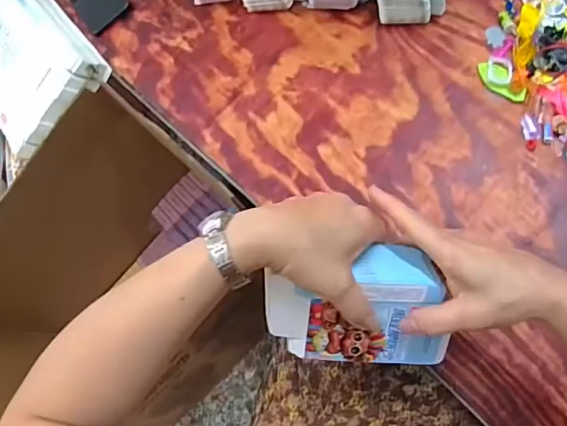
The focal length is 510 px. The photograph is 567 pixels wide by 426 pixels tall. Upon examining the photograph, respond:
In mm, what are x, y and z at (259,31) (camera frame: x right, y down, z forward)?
(-33, -251, 667)

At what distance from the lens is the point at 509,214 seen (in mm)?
524

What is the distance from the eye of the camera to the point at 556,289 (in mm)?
315

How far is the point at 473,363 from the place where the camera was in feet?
1.616

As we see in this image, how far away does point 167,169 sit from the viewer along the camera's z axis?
104.5 centimetres

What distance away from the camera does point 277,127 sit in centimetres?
61.7

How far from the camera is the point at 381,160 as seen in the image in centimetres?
57.4

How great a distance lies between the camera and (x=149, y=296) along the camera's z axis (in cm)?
30.5

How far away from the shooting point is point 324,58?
626 millimetres

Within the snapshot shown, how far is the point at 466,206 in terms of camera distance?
21.06 inches

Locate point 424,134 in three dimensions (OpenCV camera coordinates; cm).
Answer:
(16.2, -9.3, 57.0)

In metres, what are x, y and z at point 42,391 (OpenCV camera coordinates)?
(-0.151, 0.107, 0.276)
